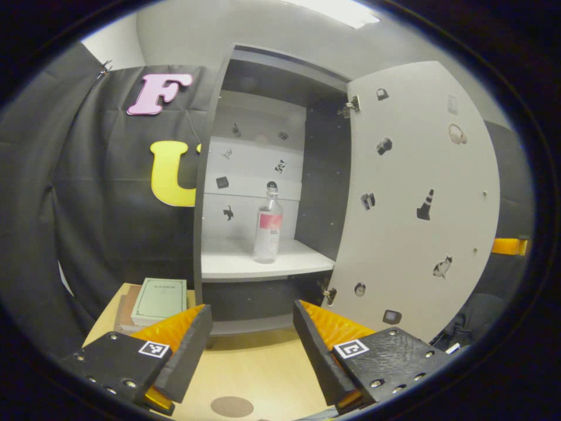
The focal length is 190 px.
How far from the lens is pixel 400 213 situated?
32.3 cm

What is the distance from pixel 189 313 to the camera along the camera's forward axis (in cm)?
11.2

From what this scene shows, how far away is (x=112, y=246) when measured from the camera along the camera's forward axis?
55.6 cm

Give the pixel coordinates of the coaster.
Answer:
(232, 406)

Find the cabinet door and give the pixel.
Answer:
(414, 199)

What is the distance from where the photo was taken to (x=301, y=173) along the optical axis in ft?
2.375

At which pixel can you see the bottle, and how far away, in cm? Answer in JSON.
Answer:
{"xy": [268, 225], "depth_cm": 44.8}

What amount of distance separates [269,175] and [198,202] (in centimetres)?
39.8

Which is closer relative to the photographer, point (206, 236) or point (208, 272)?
point (208, 272)

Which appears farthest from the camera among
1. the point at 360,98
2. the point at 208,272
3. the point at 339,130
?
the point at 339,130

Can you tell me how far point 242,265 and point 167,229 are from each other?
0.465 meters

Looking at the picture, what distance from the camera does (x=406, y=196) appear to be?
1.020 ft

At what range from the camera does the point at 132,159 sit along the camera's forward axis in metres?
0.579

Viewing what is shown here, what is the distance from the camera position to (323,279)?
52.9 cm

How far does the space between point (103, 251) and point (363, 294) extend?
0.998 m

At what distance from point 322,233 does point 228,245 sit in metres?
0.297

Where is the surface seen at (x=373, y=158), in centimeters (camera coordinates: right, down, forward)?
(22.6, -14.0, 39.3)

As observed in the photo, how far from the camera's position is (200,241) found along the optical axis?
31.9 centimetres

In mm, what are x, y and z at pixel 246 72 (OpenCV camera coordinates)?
(-75, -457, 396)

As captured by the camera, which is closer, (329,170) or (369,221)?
(369,221)
